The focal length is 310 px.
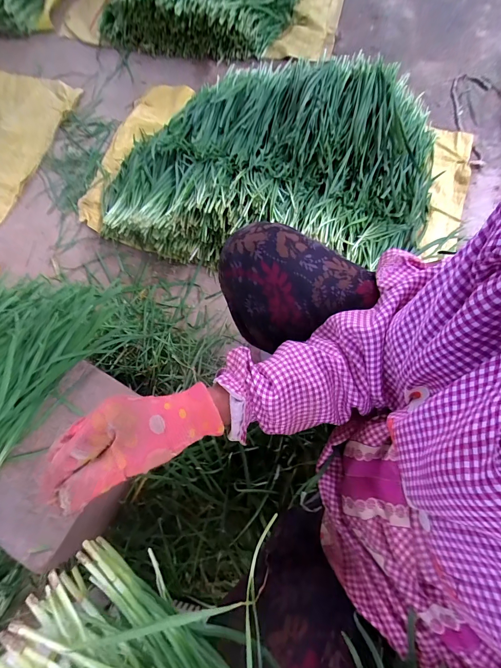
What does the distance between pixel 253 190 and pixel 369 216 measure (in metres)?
0.29

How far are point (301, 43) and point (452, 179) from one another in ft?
2.33

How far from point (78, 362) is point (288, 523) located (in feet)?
1.50

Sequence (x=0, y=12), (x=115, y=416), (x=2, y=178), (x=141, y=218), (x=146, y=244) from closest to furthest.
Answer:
(x=115, y=416) → (x=141, y=218) → (x=146, y=244) → (x=2, y=178) → (x=0, y=12)

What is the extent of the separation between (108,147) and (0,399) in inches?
31.11

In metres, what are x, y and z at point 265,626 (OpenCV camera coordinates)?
(0.015, 0.281, 0.296)

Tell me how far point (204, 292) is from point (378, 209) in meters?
0.47

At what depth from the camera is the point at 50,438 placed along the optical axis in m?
0.51

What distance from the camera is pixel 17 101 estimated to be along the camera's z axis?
38.40 inches

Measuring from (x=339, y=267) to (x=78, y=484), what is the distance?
325 millimetres

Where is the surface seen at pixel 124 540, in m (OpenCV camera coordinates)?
(-0.249, 0.410, 0.610)

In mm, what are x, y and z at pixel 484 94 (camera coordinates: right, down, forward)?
(709, -726, 931)

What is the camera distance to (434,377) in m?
0.24

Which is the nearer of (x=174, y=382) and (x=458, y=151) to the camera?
(x=174, y=382)

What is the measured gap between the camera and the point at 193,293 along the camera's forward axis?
786 millimetres

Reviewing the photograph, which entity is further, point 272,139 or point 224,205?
point 272,139

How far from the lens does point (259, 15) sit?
900mm

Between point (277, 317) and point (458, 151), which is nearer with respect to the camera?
point (277, 317)

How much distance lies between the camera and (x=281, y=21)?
953 mm

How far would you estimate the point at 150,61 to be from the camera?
0.98 meters

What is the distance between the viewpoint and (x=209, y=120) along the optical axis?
0.79 m

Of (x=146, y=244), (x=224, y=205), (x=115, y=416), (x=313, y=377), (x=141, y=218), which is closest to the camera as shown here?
(x=115, y=416)

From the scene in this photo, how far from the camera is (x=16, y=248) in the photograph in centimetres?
86.2
